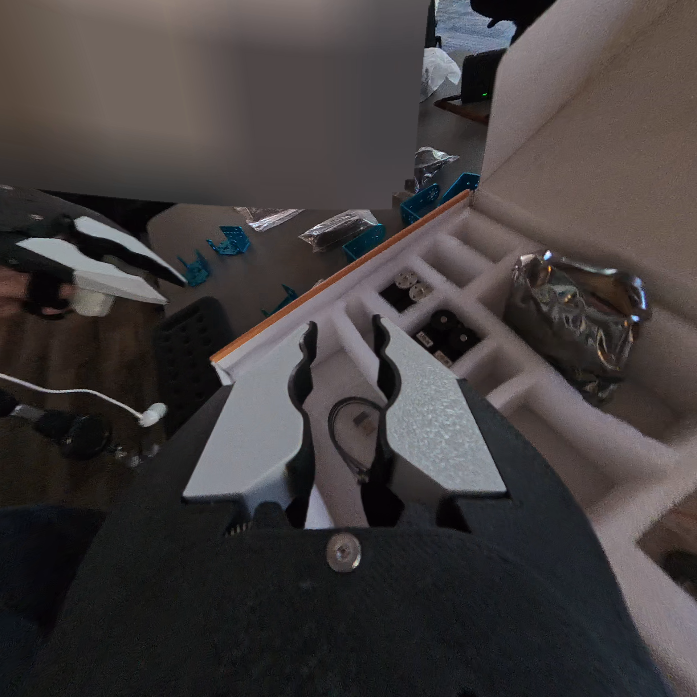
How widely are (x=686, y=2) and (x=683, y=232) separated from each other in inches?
8.63

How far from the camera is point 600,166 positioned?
234 mm

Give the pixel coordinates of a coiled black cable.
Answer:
[349,433]

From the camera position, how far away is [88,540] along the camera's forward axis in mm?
286

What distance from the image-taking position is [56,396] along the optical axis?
142.7 centimetres

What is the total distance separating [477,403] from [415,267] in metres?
0.203

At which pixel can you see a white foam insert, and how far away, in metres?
(471, 271), 0.257 metres

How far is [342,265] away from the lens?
392 mm

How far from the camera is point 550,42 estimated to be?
22.0 cm

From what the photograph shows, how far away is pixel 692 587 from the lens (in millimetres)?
162

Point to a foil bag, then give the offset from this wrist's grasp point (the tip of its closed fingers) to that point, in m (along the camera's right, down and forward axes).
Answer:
(573,320), offset (0.153, -0.006, 0.044)

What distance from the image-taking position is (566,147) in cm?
25.2

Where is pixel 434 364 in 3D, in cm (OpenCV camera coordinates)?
(3.0, 0.6, 10.3)

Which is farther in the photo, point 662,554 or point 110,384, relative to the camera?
point 110,384

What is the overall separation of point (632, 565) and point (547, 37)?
0.344 meters

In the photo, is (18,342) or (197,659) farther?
(18,342)

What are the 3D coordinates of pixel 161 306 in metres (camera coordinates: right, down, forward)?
(-1.010, -0.226, 1.579)

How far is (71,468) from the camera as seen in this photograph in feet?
3.913

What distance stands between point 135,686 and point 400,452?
0.182ft

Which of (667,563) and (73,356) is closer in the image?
(667,563)
